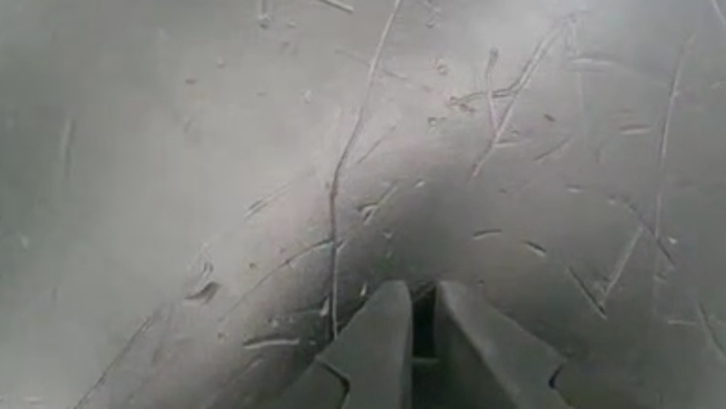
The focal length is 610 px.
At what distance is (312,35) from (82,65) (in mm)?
46

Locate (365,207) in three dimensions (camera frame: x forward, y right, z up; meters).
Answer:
(0.121, 0.001, -0.001)

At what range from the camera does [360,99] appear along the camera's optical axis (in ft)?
0.40

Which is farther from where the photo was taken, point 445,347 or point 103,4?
point 103,4

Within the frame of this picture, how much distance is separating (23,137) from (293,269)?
0.06 metres

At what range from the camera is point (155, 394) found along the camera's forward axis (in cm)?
12.0

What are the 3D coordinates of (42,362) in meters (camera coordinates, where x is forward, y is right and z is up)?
(0.120, -0.063, -0.031)

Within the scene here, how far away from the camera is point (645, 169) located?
0.394ft

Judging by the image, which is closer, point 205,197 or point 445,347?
point 445,347

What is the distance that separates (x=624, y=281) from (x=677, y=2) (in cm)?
5.7

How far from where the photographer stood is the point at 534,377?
0.229 ft

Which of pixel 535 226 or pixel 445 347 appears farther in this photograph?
pixel 535 226

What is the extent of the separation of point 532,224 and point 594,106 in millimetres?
26

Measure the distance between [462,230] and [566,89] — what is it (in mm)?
35

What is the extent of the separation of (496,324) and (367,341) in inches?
0.77

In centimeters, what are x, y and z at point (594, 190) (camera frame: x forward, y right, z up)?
(12.0, 4.6, 0.3)

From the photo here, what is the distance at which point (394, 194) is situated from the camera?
0.396 ft

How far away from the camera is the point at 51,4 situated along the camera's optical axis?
123 mm

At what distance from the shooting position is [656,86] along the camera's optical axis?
0.12 meters

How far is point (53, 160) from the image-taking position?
0.12 metres

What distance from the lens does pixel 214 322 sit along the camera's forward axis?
0.394 ft
